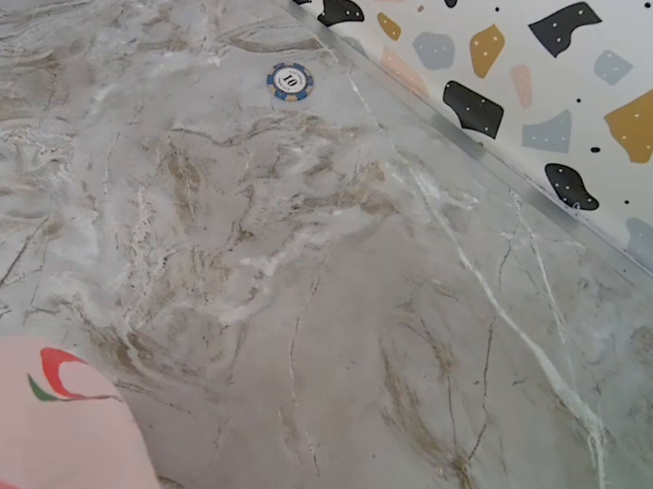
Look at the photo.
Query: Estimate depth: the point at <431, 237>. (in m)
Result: 0.443 m.
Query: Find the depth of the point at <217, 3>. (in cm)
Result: 52.9 cm.
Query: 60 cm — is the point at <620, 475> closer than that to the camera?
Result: Yes.
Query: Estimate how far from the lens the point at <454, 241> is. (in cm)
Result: 44.5 cm.
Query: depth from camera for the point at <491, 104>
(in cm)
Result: 49.9 cm.
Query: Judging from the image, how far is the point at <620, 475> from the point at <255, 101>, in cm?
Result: 36.8 cm.
